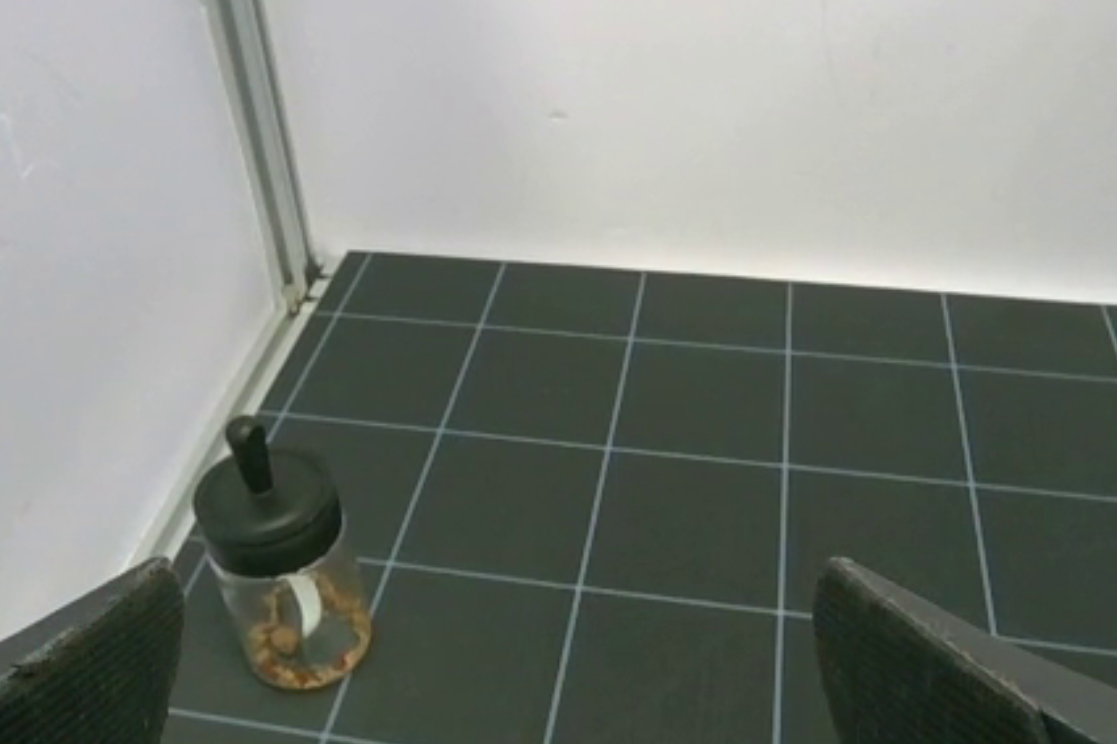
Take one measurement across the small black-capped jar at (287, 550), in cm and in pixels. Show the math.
Actual span ≈ 5.7 cm
Edge pixels: (215, 572), (343, 534)
Span in pixels = √((343 − 215)² + (572 − 534)²) = 134 px
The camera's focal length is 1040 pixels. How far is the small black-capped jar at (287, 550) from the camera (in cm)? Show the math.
Depth = focal length × actual span / span in pixels = 1040 × 5.7 / 134 = 44.2 cm
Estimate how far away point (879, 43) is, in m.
0.63
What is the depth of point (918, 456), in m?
0.60
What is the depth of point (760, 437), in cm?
61.9
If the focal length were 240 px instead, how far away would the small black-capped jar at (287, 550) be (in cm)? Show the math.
Depth = focal length × actual span / span in pixels = 240 × 5.7 / 134 = 10.2 cm
